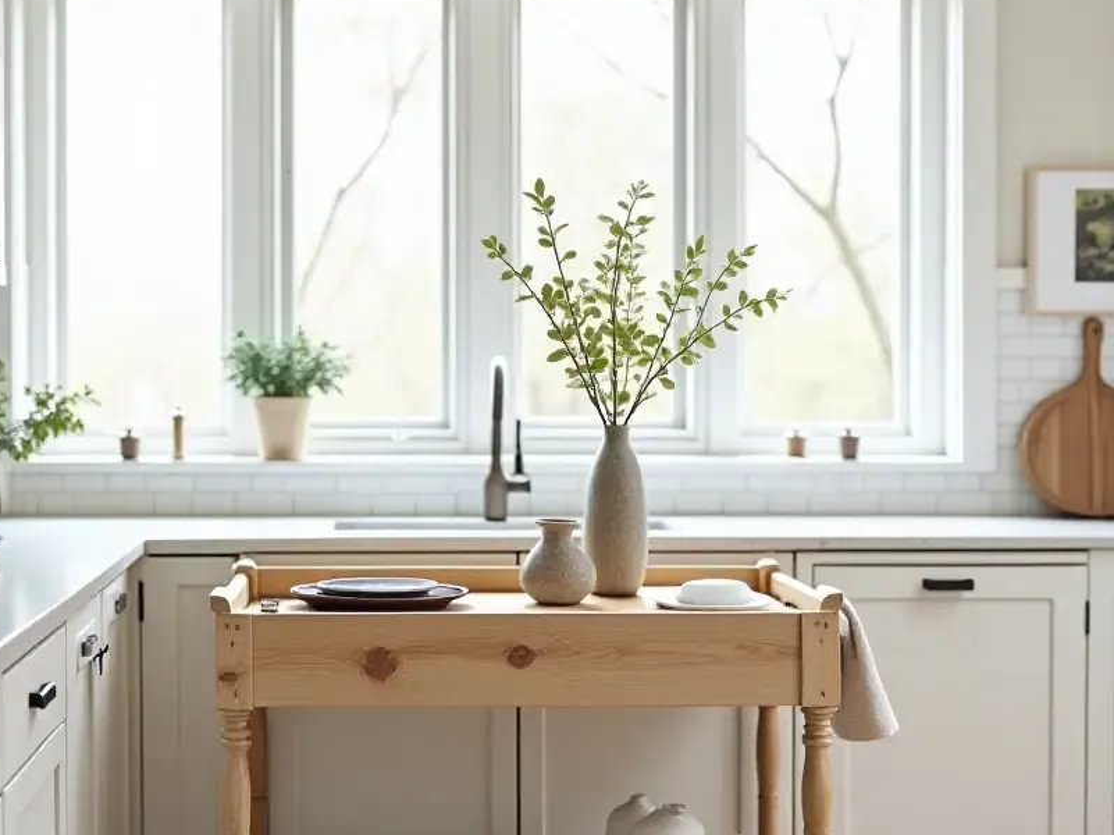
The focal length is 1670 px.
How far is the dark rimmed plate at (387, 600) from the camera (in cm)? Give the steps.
Endpoints: (291, 594), (467, 594)
Real span: about 31.5 cm
Apparent span = 467 - 291 = 176 px
Distance from the camera = focal length * real span / apparent span = 1670 * 31.5 / 176 = 298.9 cm
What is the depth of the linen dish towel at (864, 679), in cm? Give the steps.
Endpoints: (843, 600), (892, 736)
Real span: about 26.4 cm
Apparent span = sqrt((892 - 843)^2 + (736 - 600)^2) = 145 px
Distance from the camera = focal length * real span / apparent span = 1670 * 26.4 / 145 = 304.1 cm
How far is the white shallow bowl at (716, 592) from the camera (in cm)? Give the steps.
Endpoints: (676, 593), (756, 594)
Real span: about 14.4 cm
Apparent span = sqrt((756 - 676)^2 + (594 - 593)^2) = 80 px
Distance from the camera = focal length * real span / apparent span = 1670 * 14.4 / 80 = 300.6 cm
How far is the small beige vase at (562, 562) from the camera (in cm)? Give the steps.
Endpoints: (555, 518), (555, 606)
Real span: about 15.7 cm
Apparent span = 606 - 518 = 88 px
Distance from the camera = focal length * real span / apparent span = 1670 * 15.7 / 88 = 297.9 cm
